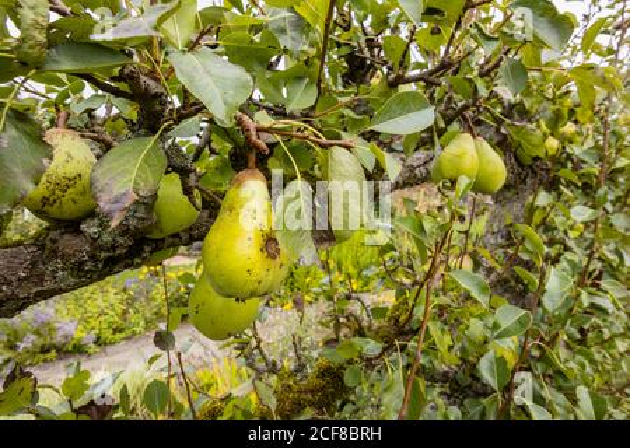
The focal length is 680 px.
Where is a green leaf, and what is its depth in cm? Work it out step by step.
Location: (345, 192)
Edge pixels: (340, 147), (349, 237)
Span in pixels = √((349 − 340)² + (237 − 147)²) = 90 px
Actual span ≈ 6.8 cm
Depth = focal length × actual span ÷ span in pixels = 680 × 6.8 ÷ 90 = 51.4 cm
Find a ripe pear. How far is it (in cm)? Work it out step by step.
Location: (245, 241)
Edge pixels: (244, 297), (248, 168)
Span in pixels = √((248 − 244)² + (297 − 168)²) = 129 px
Actual span ≈ 10.0 cm
Depth = focal length × actual span ÷ span in pixels = 680 × 10.0 ÷ 129 = 52.7 cm
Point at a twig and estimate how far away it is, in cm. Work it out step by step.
Location: (422, 329)
Edge pixels: (402, 419), (451, 219)
Span in pixels = √((451 − 402)² + (419 − 219)²) = 206 px
Actual span ≈ 20.2 cm
Depth = focal length × actual span ÷ span in pixels = 680 × 20.2 ÷ 206 = 66.7 cm
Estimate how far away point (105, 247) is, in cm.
58.6
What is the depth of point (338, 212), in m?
0.52
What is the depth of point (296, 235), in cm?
49.7
